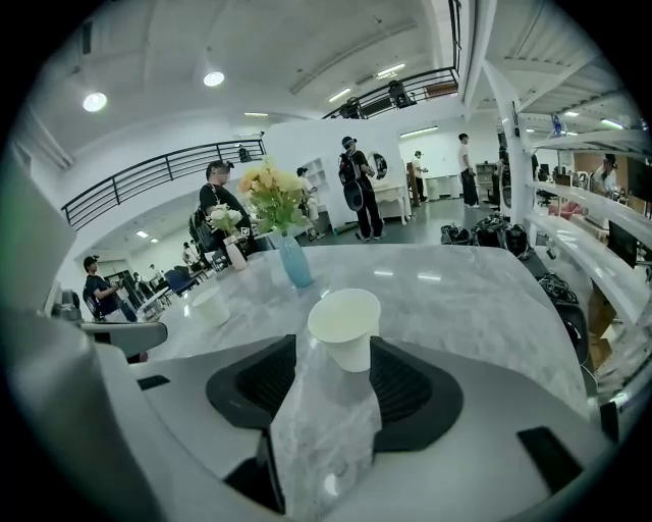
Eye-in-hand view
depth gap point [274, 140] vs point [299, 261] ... 10.7 feet
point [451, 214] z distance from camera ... 8.5 feet
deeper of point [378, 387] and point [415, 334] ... Point [415, 334]
